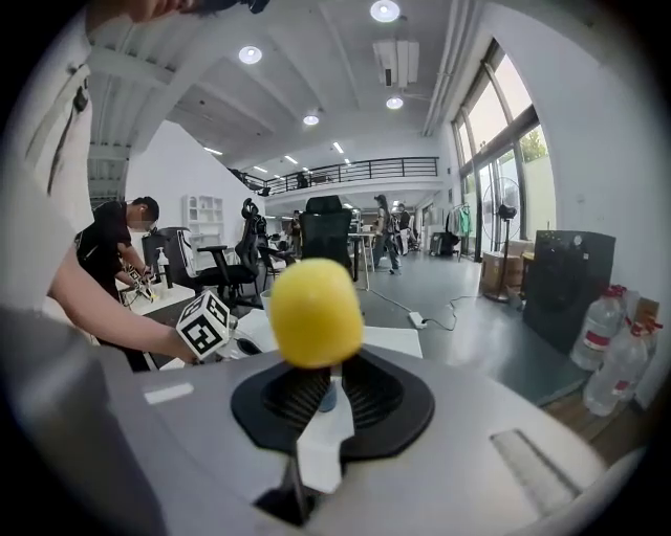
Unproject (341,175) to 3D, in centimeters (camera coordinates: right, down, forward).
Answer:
(10.6, -338.3, 559.1)

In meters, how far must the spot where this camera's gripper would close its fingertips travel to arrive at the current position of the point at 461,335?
1.432

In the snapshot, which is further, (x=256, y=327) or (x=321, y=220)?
(x=321, y=220)

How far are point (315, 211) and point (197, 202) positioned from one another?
3.383m

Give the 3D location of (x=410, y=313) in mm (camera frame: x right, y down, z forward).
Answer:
(681, 475, 1386)

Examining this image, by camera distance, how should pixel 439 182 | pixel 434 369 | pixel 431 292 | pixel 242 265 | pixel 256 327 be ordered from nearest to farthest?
pixel 434 369 < pixel 256 327 < pixel 242 265 < pixel 431 292 < pixel 439 182

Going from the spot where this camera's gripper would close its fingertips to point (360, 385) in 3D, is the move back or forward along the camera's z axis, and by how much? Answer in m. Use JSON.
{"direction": "back", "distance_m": 0.027}

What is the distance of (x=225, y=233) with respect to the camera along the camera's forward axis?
355.0 cm

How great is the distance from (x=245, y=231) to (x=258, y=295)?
0.898 meters

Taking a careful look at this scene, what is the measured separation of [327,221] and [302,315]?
1414 millimetres

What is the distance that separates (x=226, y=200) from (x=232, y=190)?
40.4 cm

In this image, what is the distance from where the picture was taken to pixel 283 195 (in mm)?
6156

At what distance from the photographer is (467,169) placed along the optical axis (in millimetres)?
3103

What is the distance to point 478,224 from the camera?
2.981m

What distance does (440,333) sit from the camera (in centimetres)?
107.8

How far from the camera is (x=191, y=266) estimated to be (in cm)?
182.2

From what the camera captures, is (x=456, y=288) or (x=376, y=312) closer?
(x=376, y=312)

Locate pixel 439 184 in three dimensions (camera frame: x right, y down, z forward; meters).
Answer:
(3.419, -2.666, 4.483)

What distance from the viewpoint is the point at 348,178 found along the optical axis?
555.6cm

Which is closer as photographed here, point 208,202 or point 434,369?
point 434,369

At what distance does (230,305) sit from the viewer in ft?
4.504

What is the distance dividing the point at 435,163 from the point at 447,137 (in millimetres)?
1006

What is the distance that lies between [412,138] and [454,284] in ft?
16.674

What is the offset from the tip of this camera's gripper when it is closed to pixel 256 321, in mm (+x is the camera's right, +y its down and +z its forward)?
(-287, 157, 404)

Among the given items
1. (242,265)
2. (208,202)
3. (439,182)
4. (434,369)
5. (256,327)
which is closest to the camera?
(434,369)

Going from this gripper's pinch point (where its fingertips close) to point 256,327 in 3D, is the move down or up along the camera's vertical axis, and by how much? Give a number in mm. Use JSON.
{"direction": "down", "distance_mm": 165}

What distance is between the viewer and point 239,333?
0.913ft
